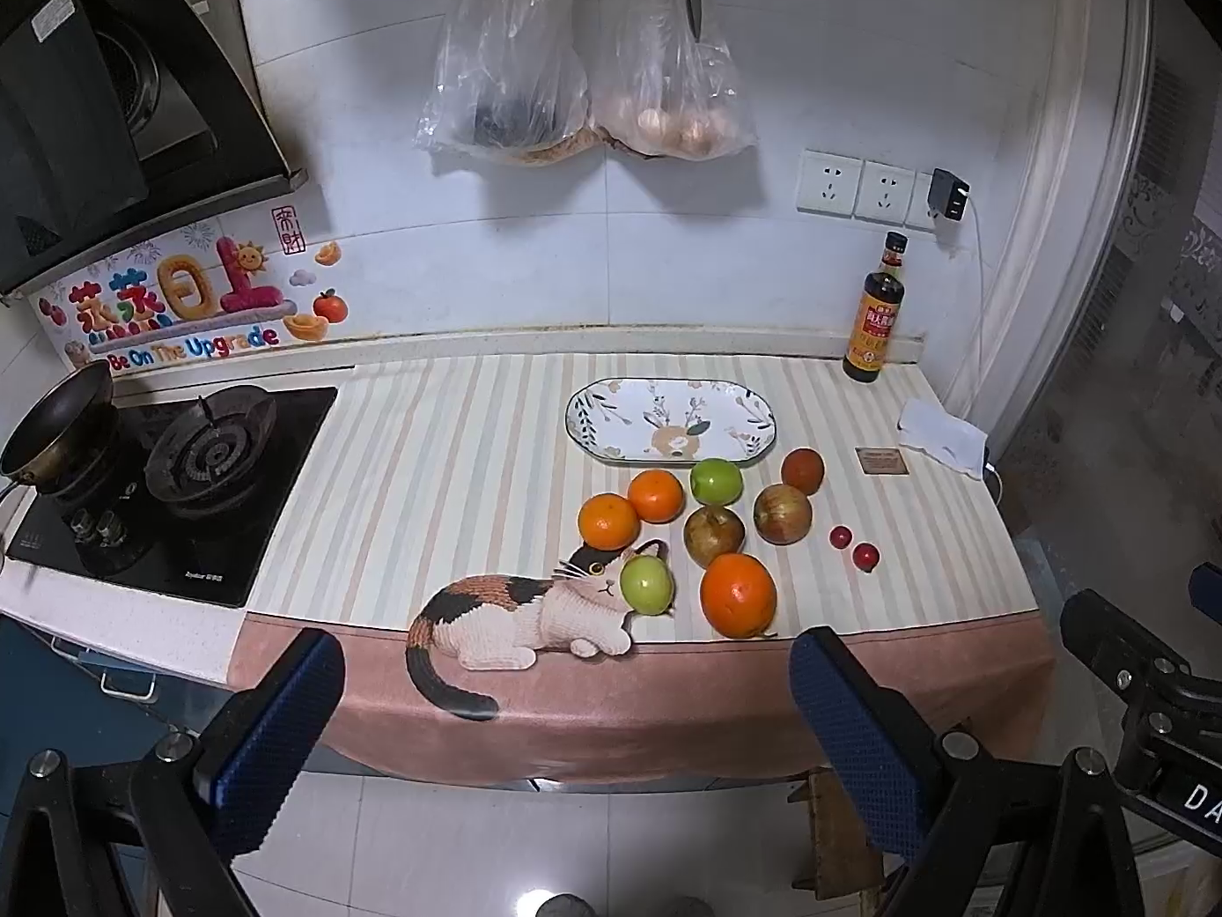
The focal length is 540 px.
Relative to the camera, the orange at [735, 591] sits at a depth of 463 mm.
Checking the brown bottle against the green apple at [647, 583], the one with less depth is the green apple.
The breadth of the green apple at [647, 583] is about 51 mm.
